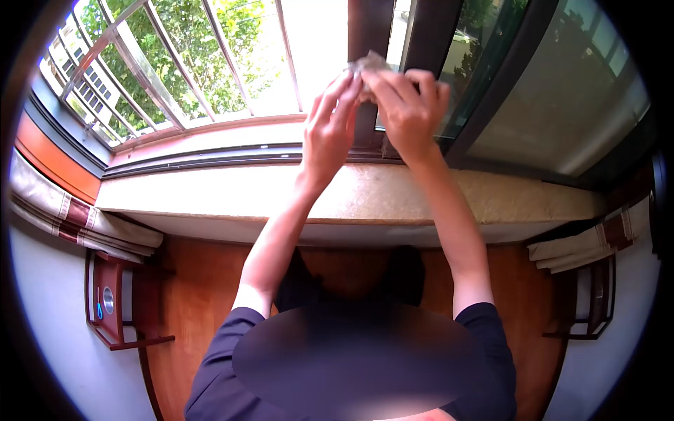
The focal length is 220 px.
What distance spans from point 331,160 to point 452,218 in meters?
0.218

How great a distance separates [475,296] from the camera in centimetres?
27.1

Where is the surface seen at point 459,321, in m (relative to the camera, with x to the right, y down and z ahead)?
(0.182, 0.172, 0.250)

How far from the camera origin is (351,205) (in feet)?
1.396

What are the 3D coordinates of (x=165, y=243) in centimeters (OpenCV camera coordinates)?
(-95.8, 20.5, 89.9)

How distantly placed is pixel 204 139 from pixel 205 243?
0.679 metres

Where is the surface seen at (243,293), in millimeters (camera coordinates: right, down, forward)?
(-165, 153, 329)

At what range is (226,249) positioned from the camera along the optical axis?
102.0cm

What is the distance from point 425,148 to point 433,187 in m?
0.065

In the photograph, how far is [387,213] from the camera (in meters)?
0.417

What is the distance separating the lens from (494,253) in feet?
2.760

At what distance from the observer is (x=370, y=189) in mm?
438

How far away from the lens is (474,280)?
29.0 cm

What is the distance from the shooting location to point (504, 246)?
32.92 inches

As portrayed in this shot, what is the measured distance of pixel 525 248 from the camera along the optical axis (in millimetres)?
793
